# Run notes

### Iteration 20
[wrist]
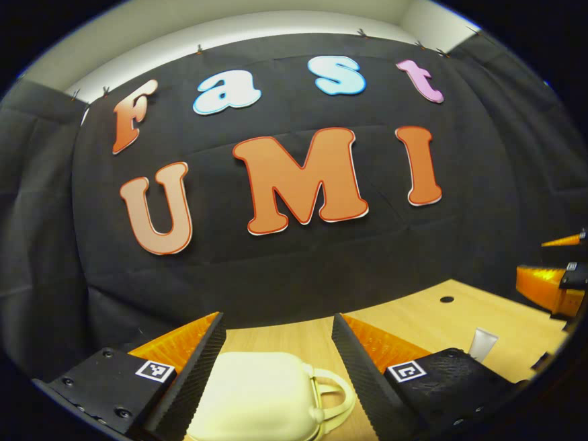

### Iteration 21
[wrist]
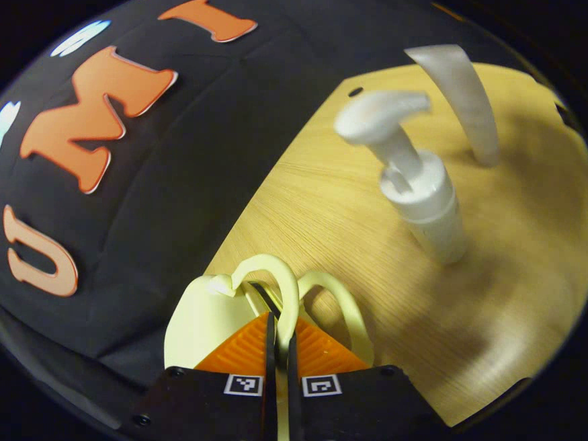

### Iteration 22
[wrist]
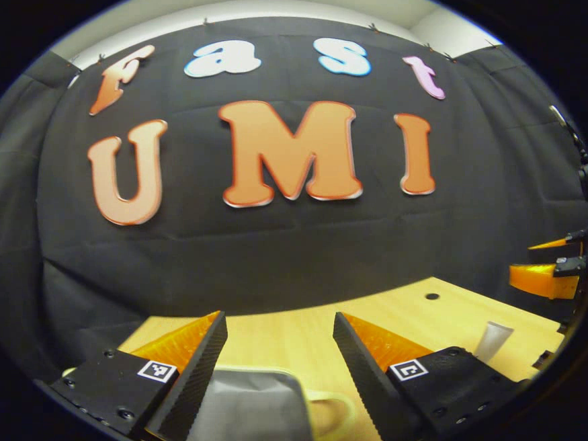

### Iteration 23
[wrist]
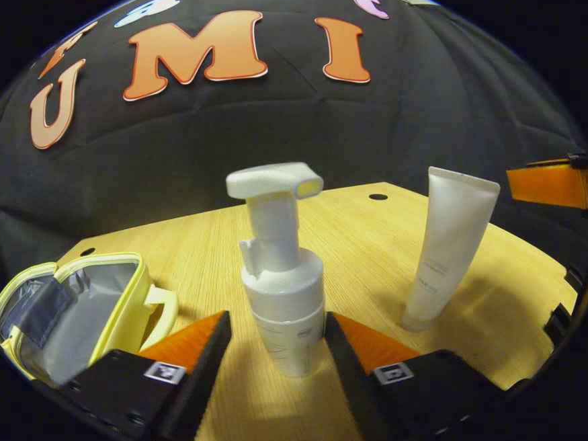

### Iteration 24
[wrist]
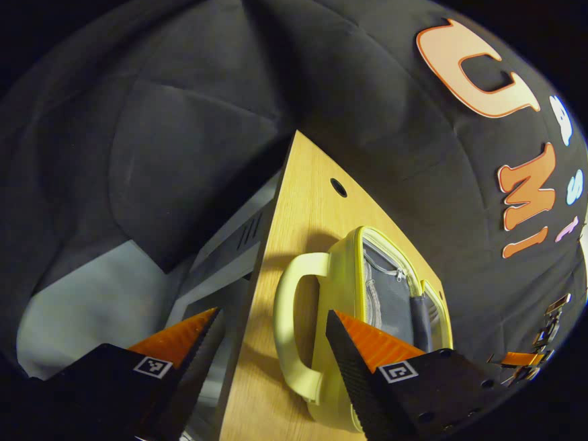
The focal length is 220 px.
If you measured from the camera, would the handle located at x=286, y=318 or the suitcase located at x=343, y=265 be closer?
handle
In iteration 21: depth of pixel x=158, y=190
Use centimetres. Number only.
49.1
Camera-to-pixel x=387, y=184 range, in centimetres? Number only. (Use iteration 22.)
65.3
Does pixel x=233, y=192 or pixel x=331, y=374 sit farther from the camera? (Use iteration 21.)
pixel x=233, y=192
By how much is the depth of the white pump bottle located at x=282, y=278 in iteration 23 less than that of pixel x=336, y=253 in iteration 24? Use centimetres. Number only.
12.7
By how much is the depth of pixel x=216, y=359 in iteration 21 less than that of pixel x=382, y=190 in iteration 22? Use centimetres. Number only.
57.8
